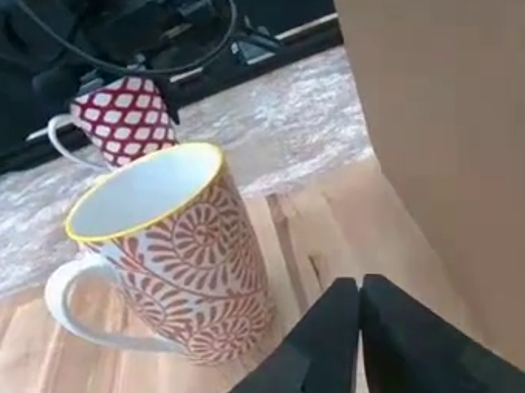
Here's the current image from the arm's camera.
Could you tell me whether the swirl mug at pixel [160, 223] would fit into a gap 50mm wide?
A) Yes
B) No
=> B) No
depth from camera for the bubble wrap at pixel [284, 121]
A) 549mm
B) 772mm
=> A) 549mm
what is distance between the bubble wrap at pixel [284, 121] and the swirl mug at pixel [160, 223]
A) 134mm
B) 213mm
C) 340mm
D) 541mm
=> C) 340mm
